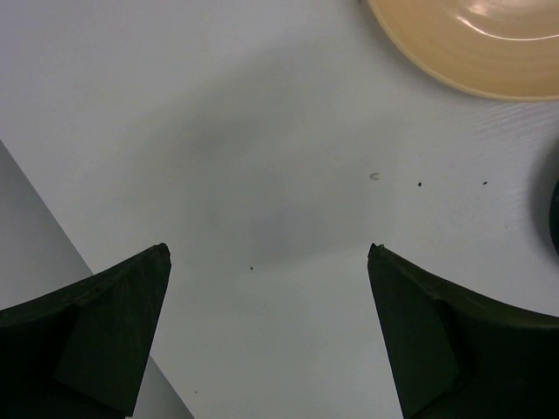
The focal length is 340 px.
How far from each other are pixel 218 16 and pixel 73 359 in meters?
0.225

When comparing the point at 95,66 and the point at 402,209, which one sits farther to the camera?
the point at 95,66

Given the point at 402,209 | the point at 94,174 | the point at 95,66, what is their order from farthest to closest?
the point at 94,174 → the point at 95,66 → the point at 402,209

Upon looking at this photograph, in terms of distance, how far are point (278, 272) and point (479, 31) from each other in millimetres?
224

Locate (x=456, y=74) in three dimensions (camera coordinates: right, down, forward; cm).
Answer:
(9.9, -7.6, 19.0)

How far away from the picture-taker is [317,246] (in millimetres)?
283

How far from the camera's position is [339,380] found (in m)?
0.338

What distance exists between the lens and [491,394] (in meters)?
0.065

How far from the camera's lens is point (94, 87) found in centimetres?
28.0

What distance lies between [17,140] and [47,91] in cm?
6.9

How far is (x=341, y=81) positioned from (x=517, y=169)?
0.419 ft

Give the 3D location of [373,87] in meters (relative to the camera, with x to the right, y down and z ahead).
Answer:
(0.062, -0.080, 0.223)

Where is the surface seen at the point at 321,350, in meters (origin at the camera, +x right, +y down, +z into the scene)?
(0.040, 0.136, 0.328)

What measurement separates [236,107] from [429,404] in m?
0.220

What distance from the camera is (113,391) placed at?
10.0 cm

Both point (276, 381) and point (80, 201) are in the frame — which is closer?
point (80, 201)

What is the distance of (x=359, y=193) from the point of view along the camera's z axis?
0.255m

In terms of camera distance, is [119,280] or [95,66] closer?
[119,280]

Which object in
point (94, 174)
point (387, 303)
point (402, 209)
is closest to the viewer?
point (387, 303)

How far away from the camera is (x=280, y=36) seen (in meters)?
0.226

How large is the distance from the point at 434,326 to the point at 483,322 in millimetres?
21

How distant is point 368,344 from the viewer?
0.309 metres

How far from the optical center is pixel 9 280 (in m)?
0.357
